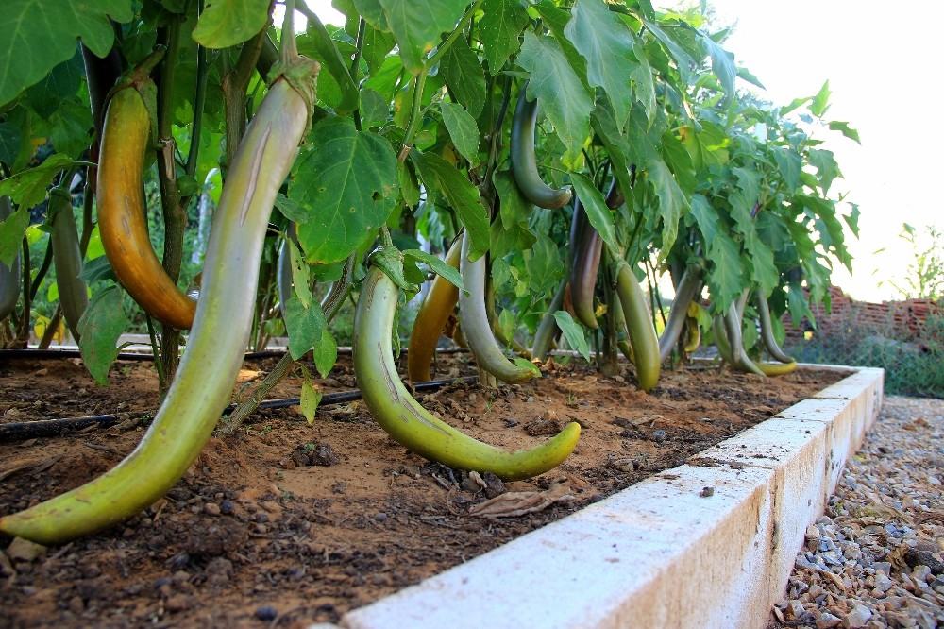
(1) Say how far the fallen leaf on soil at (523, 501) is from the broad green leaf at (342, 189).
Solution: Best guess: 35.2 cm.
(2) Can you estimate how far the spot at (408, 38) is from the spot at (196, 402)?
Solution: Straight line: 34.4 cm.
(3) distance camera the fallen leaf on soil at (523, 501)
Solution: Close to 99.1 cm.
(4) In this picture, how far from the camera is the broad green leaf at (342, 189)?
Solution: Approximately 97.1 cm.
(5) Report the depth value at the spot at (78, 508).
Solution: It's about 76.3 cm away.
(6) Is the gap between the camera and the spot at (196, 402) smaller than 50 cm? (yes/no)
Solution: No
(7) the depth at the spot at (376, 159)?
Solution: 100.4 cm.
